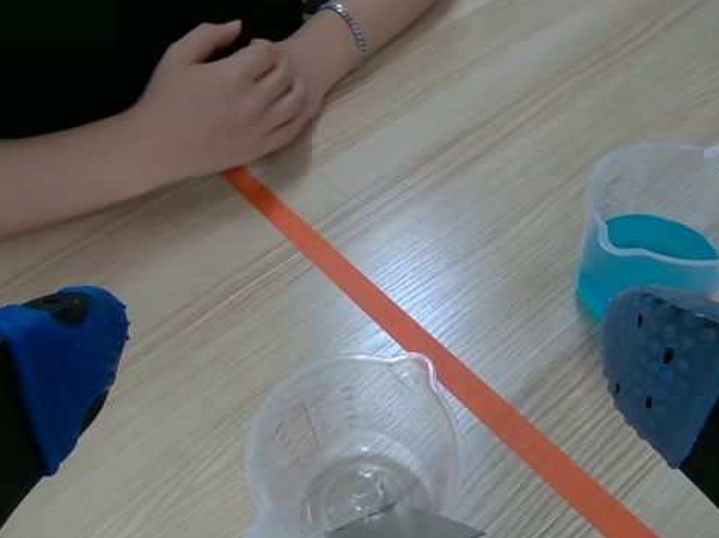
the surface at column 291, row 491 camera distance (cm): 30
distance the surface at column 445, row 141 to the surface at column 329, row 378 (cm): 29
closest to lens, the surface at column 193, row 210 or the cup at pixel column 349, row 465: cup at pixel column 349, row 465
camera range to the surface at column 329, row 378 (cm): 29
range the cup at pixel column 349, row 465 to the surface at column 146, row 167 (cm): 27
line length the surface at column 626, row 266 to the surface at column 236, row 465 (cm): 24
